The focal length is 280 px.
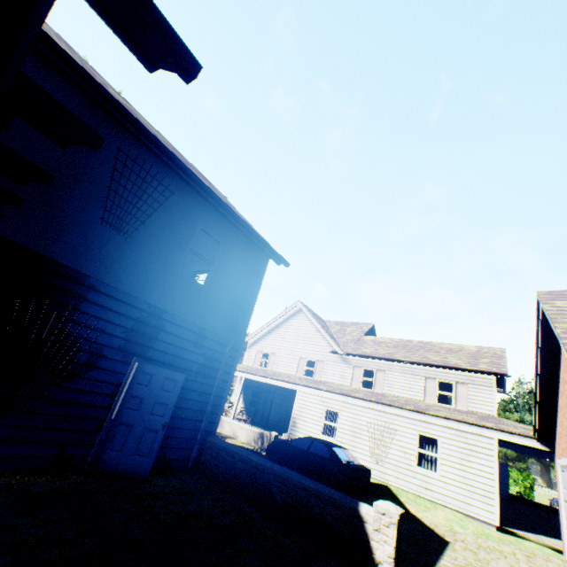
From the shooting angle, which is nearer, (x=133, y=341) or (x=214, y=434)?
(x=133, y=341)

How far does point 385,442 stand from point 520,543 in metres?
5.46

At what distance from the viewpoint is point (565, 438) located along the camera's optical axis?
9.12m

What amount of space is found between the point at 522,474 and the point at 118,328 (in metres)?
49.4

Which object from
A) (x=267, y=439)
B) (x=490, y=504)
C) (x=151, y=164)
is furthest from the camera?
(x=267, y=439)

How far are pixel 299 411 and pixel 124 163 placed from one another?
16.0 m

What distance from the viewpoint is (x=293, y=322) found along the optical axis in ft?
88.8

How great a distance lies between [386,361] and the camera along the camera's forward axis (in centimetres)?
2083

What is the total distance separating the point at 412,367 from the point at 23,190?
21.4m

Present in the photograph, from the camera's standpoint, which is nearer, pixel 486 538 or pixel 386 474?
pixel 486 538

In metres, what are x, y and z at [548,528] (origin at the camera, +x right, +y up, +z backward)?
(12.46, -11.50, -13.31)

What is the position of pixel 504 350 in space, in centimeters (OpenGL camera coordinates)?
(1503, -455, -1928)

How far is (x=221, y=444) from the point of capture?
299 inches

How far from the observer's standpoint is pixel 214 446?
7695mm

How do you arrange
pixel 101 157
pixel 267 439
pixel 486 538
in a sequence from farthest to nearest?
pixel 267 439 > pixel 486 538 > pixel 101 157

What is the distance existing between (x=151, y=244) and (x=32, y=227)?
7.18 feet

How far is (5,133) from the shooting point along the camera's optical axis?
4.77 m

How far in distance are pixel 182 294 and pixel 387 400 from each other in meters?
13.7

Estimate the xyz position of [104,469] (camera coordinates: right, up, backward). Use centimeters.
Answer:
(-363, -377, -576)

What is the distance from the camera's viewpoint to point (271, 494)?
20.7ft

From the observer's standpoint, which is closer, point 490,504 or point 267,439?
point 490,504

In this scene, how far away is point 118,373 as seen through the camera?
6113mm

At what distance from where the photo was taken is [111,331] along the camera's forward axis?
19.7 ft
